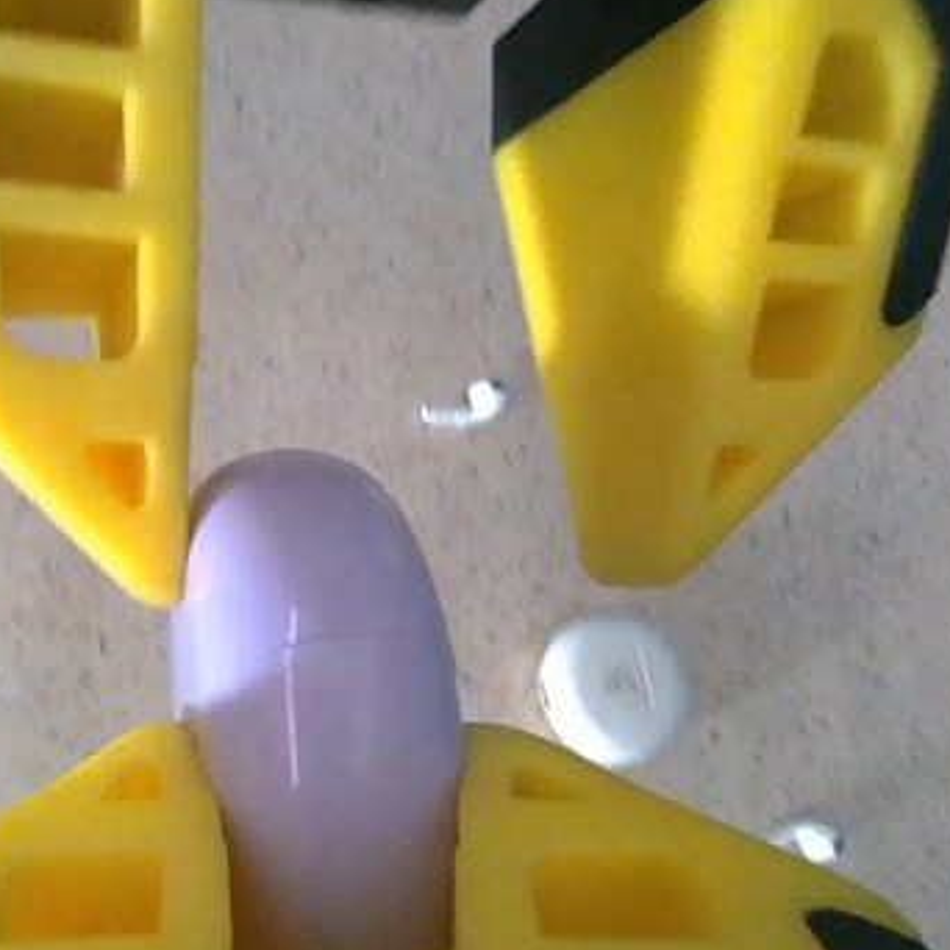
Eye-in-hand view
**What's the small round white puck at x=609, y=670's width in centimeters?**
4.7 cm.

